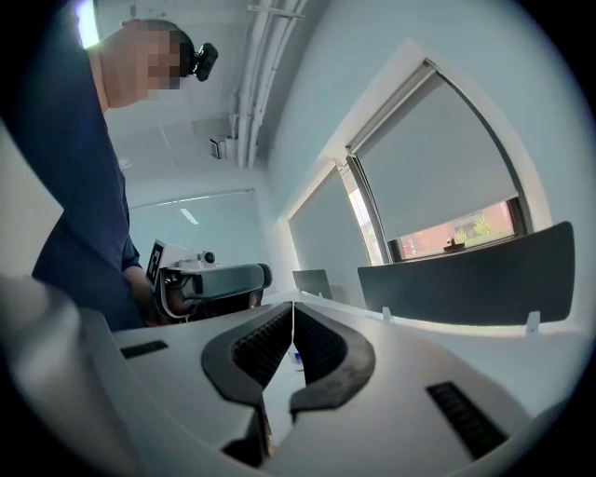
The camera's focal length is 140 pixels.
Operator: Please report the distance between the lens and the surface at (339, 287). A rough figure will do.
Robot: 1.2 m
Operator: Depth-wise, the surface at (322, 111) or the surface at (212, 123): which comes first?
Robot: the surface at (322, 111)
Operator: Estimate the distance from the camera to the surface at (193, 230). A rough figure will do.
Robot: 1.7 m
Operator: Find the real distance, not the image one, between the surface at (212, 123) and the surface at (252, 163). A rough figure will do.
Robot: 1.1 m
